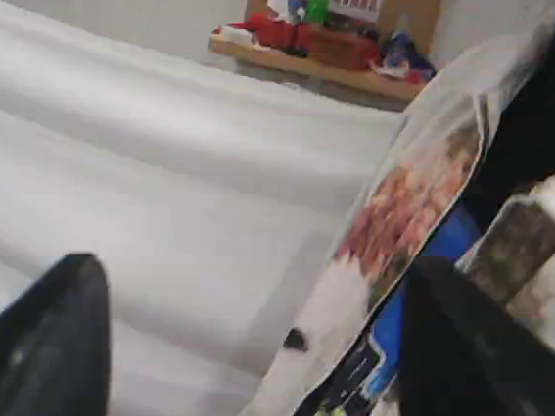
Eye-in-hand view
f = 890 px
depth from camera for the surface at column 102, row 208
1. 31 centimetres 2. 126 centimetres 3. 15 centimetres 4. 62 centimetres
4. 62 centimetres
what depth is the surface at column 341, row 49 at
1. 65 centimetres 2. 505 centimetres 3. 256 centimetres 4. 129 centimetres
3. 256 centimetres
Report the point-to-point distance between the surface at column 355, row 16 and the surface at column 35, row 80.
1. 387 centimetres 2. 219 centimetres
2. 219 centimetres
